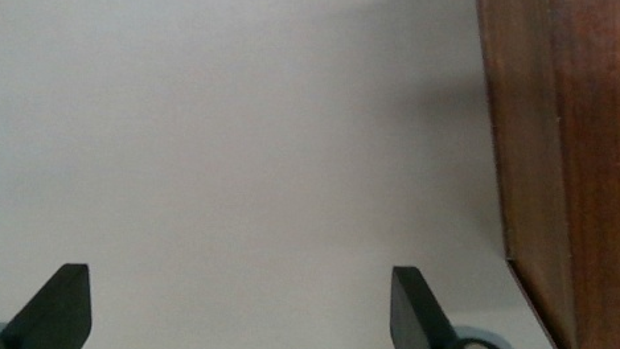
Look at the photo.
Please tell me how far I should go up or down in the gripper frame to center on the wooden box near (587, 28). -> Move 9.4 cm up.
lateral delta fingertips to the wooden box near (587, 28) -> Looks like 22.2 cm to the right.
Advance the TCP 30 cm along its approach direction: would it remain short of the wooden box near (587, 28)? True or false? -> False.
